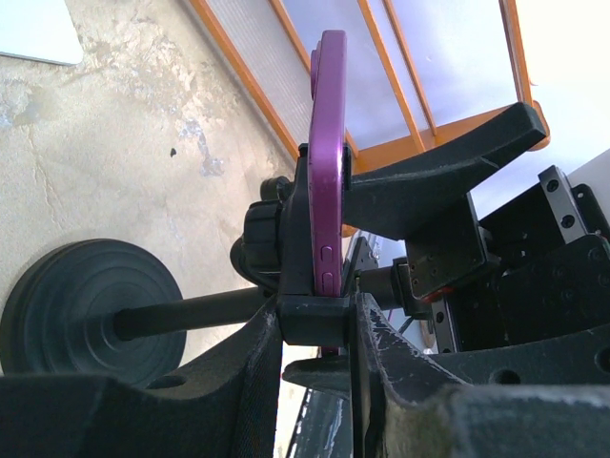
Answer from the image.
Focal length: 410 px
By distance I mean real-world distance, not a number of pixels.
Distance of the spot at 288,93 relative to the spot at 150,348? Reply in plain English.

About 37.7 centimetres apart.

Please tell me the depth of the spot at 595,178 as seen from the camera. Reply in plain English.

It's about 16.7 centimetres away.

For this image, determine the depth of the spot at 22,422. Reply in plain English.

Close to 3.3 centimetres.

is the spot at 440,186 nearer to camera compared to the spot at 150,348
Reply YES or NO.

YES

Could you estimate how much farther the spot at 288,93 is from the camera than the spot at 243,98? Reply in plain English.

7.6 centimetres behind.

